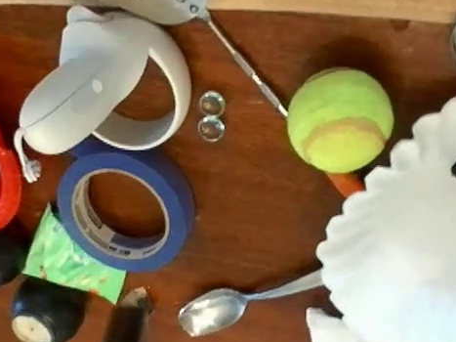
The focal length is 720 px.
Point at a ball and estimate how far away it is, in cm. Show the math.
Position in the image: (342, 118)
Opposite edges: (301, 159), (378, 82)
Apparent size = √((378 − 301)² + (159 − 82)²) = 109 px
Physical size ≈ 6.3 cm
Distance from the camera = focal length × physical size / apparent size = 720 × 6.3 / 109 = 41.6 cm
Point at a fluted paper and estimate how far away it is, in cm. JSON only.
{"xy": [435, 238], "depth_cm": 46.6}
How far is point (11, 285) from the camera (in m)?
0.72
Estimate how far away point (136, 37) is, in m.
0.45
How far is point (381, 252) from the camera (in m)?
0.47
